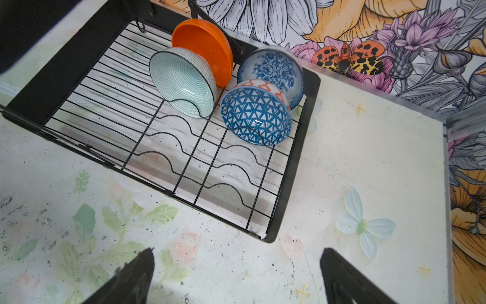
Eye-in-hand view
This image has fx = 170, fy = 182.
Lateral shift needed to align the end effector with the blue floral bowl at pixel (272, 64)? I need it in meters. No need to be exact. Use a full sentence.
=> Laterally, the blue floral bowl at pixel (272, 64) lies away from the gripper tips by 0.07 meters to the right.
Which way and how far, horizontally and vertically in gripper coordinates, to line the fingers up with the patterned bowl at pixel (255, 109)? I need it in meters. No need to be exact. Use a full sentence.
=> The sideways and vertical offset from the gripper's axis to the patterned bowl at pixel (255, 109) is 0.04 meters to the right and 0.03 meters up.
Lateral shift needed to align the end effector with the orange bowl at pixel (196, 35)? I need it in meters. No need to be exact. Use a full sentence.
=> Laterally, the orange bowl at pixel (196, 35) lies away from the gripper tips by 0.06 meters to the left.
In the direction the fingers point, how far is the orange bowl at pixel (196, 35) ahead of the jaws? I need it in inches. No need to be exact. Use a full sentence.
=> The remaining forward travel before the fingers are even with the orange bowl at pixel (196, 35) is 11 inches.
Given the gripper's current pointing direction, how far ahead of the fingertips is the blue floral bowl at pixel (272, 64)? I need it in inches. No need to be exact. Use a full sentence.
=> Looking down the gripper's axis, the fingertips are behind the blue floral bowl at pixel (272, 64) by 11 inches.
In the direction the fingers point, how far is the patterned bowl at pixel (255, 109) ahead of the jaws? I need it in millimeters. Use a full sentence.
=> The forward offset of the patterned bowl at pixel (255, 109) from the gripper's fingertips along the gripper's axis is 255 millimeters.
